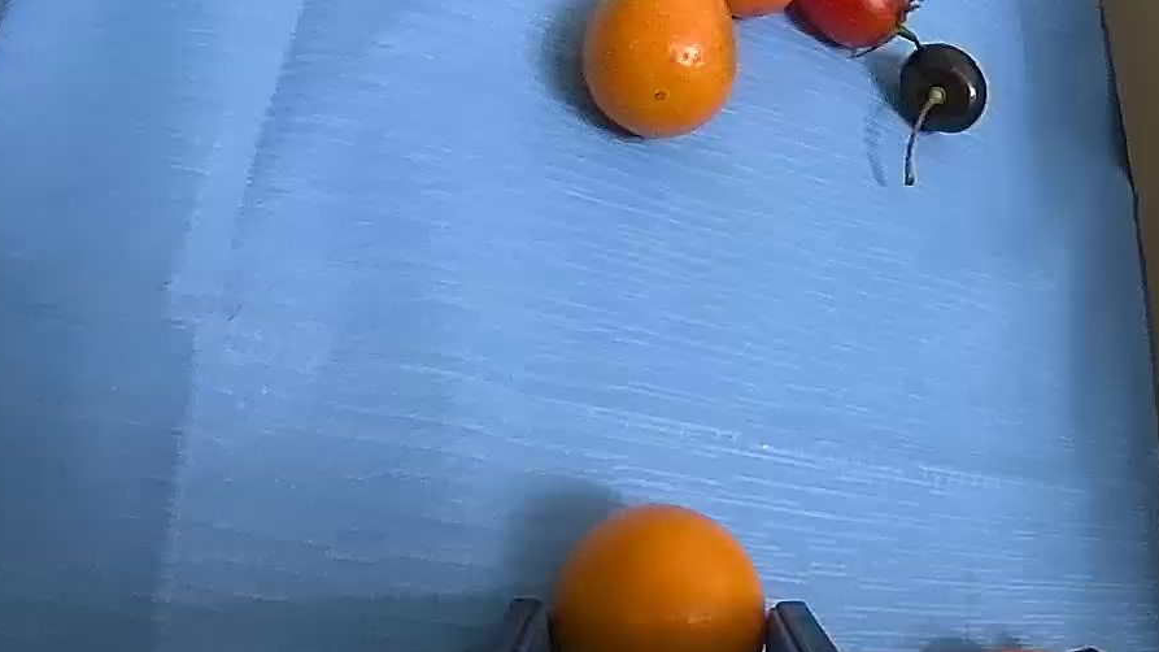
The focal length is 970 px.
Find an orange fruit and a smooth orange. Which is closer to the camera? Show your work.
Orange fruit: pixel (658, 598), depth ~ 14.3 cm
Smooth orange: pixel (658, 46), depth ~ 20.2 cm
Compare the depths: 14.3 < 20.2
Closer to the camera: orange fruit
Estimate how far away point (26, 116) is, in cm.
16.5
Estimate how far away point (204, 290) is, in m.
0.170
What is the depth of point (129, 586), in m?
0.147
